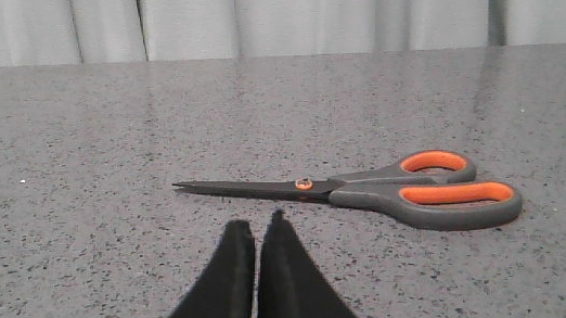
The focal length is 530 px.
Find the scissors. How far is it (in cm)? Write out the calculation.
Position in the image: (367, 190)
Edges: (179, 190), (515, 190)
Apparent size = 515 - 179 = 336 px
True size ~ 19.8 cm
Distance = focal length * true size / apparent size = 530 * 19.8 / 336 = 31.2 cm
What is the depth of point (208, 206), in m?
0.317
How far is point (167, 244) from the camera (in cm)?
28.2
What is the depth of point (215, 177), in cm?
35.0
